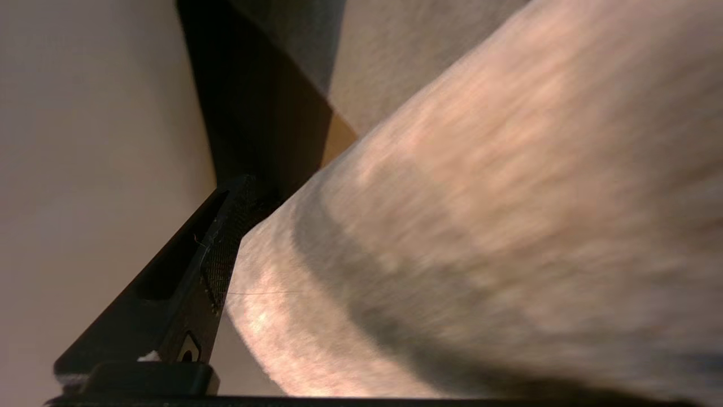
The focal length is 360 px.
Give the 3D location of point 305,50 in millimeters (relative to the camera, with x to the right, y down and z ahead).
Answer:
(-57, -155, 359)

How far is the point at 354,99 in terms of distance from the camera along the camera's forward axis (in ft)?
1.085

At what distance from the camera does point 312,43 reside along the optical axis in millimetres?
346

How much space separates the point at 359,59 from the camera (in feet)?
0.994

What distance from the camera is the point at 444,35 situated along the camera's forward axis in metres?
0.233

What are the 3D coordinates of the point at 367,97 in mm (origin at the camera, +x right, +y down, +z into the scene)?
(4, -94, 315)

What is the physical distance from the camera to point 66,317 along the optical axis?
327 mm

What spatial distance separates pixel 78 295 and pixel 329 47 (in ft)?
1.019

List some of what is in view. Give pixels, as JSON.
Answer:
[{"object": "rug", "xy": [480, 226]}]

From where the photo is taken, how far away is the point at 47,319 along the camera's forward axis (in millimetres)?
312

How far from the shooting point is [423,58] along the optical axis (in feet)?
0.828

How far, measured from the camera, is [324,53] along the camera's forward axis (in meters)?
0.337
